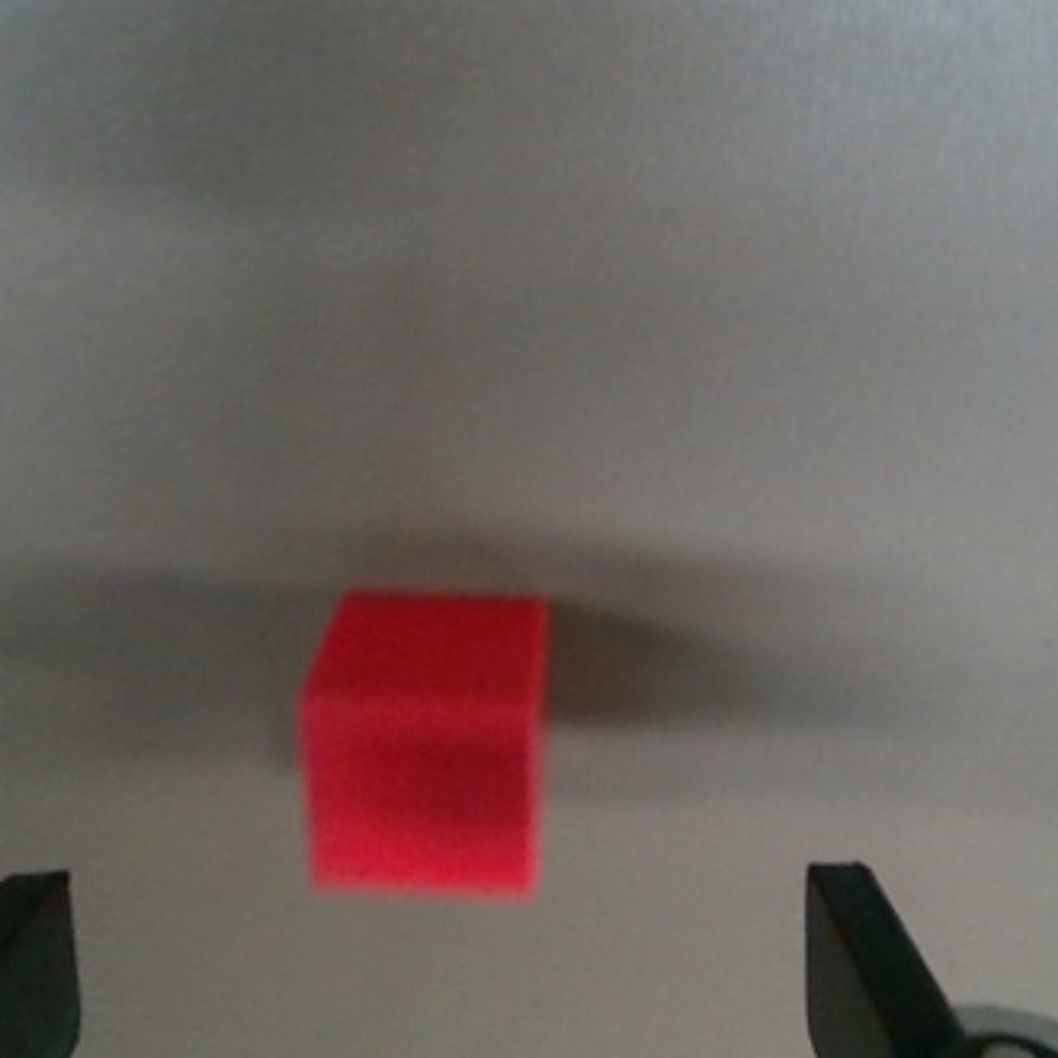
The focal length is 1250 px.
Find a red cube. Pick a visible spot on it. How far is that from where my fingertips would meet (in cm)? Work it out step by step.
Where the fingertips would meet: pixel (442, 889), depth ≈ 16.4 cm
Red cube: pixel (428, 681), depth ≈ 18.7 cm
Ahead = object depth − fingertip depth = 18.7 − 16.4 = 2.3 cm
Right of the fingertips ≈ -0.4 cm
Down from the fingertips ≈ -2.3 cm
Distance = √(ahead² + right² + down²) = √(2.3² + (-0.4)² + (-2.3)²) = 3.3 cm
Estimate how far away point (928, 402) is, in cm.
19.1
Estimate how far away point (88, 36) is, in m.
0.18
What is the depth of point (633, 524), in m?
0.20
